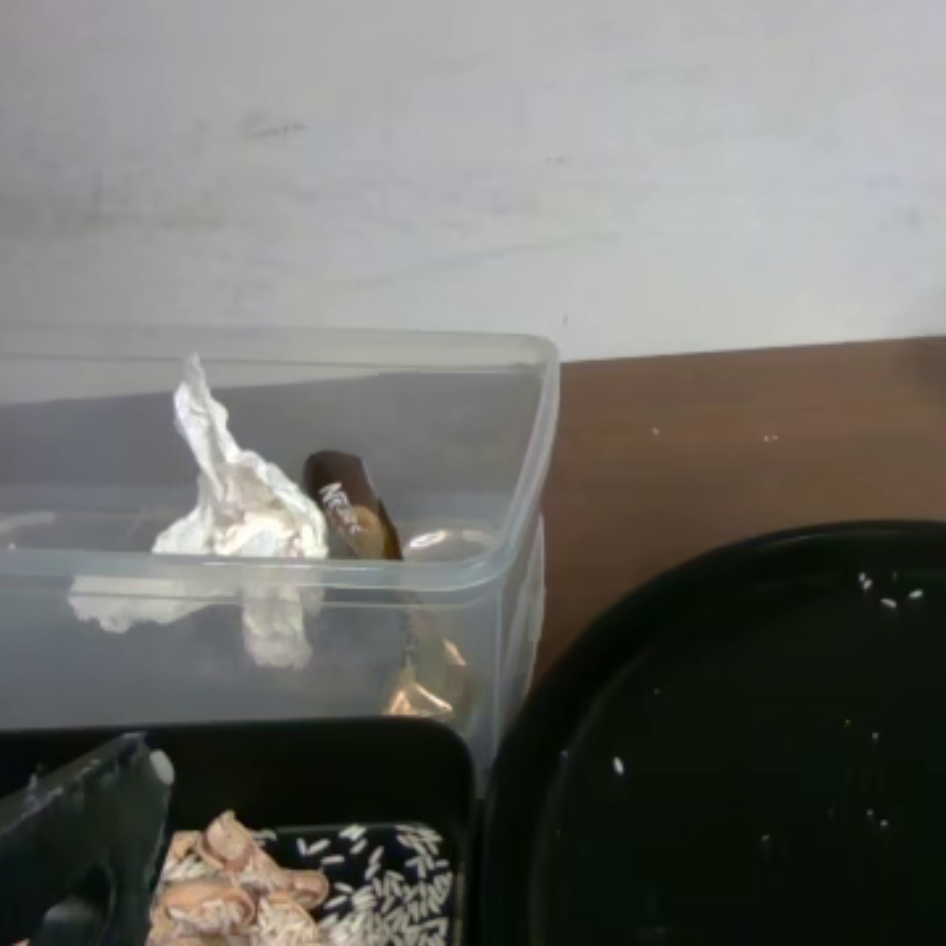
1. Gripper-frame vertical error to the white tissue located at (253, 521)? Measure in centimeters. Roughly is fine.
10 down
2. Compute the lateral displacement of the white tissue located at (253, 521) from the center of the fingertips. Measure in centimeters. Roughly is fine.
14 left
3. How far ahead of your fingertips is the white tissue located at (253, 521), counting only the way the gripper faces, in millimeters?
234
